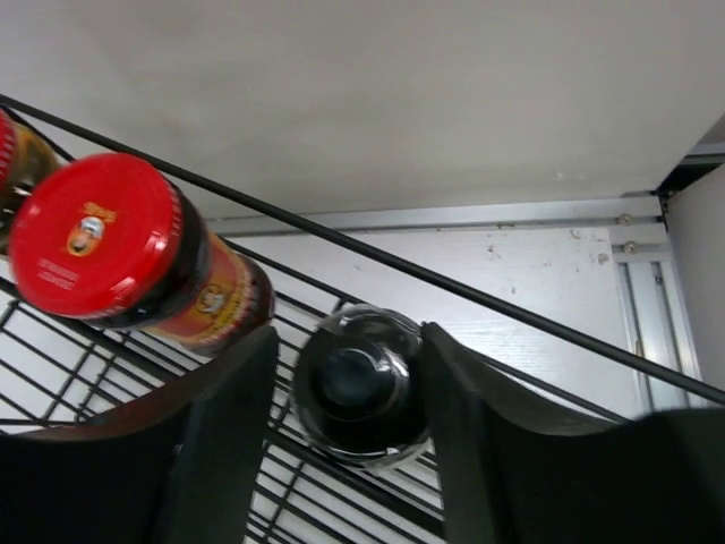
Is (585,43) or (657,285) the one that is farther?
(657,285)

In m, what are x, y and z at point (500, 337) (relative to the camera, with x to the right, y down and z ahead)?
(0.123, 0.056, 0.408)

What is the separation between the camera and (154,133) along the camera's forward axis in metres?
0.366

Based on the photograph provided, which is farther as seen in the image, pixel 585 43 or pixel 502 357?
pixel 502 357

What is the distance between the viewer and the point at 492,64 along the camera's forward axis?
298mm

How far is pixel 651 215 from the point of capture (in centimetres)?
44.8

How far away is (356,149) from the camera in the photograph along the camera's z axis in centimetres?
38.8

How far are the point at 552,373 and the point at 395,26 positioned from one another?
0.999ft

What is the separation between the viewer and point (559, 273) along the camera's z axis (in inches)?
16.53

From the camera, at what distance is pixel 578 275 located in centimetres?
41.7

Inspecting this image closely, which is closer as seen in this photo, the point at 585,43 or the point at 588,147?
the point at 585,43

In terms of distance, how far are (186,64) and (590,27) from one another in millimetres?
259

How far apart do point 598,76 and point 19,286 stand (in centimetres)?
35.3

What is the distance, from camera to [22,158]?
0.196 meters

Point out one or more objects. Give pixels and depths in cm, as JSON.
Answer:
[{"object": "pale shaker", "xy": [360, 391], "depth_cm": 14.4}]

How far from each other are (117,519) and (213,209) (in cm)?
44.4

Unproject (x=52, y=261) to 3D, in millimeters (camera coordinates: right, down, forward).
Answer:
(-116, -5, 164)

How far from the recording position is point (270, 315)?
0.897ft
